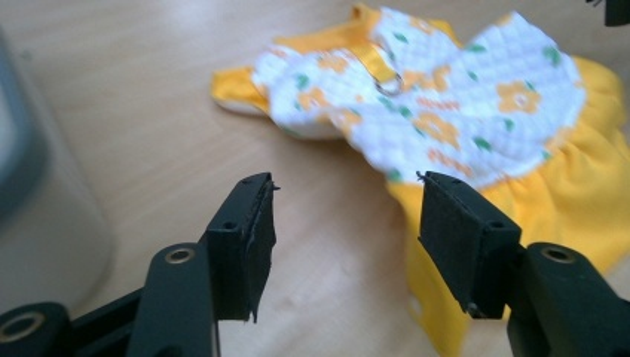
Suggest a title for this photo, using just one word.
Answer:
Blossoms
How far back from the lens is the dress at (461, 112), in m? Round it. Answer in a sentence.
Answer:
It's 0.21 meters away.
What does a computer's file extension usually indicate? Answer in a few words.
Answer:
The type of file
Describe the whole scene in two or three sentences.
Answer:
A small yellow garment with a white quilted, flower-patterned section lies on a light wood-look surface. Two black gripper fingers reach in from the bottom of the view. Part of a pale, rounded object shows at the left edge.
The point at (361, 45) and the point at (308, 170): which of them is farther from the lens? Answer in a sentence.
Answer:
The point at (361, 45) is farther.
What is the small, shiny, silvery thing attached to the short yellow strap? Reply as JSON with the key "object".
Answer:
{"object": "metal ring"}
